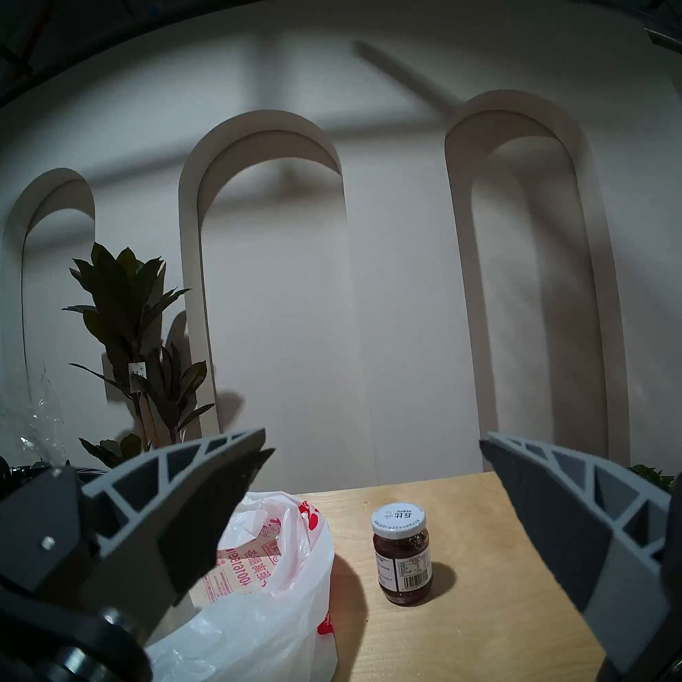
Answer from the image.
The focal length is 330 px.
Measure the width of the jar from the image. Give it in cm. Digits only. 5.5
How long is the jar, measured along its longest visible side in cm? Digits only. 10.5
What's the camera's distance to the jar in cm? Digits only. 30.7
